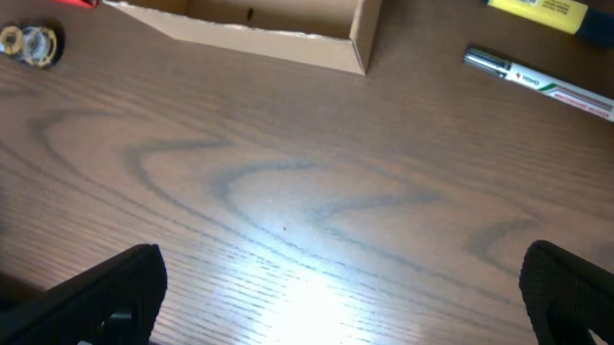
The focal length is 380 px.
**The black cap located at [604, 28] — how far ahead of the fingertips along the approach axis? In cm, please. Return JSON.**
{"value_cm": 23.9}

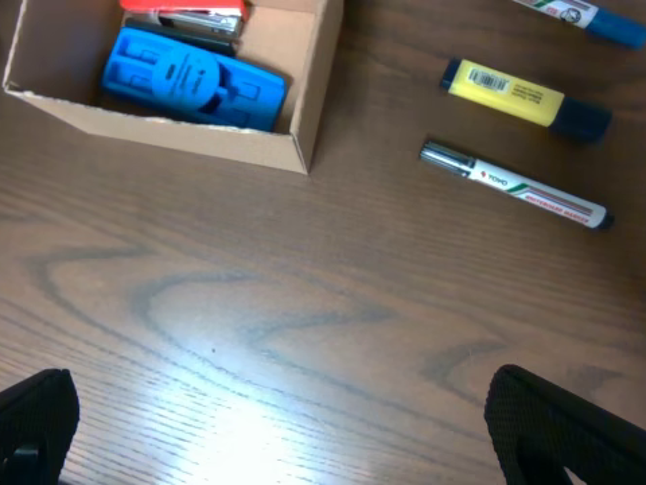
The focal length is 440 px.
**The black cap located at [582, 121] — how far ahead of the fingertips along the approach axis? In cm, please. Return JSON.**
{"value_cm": 23.8}

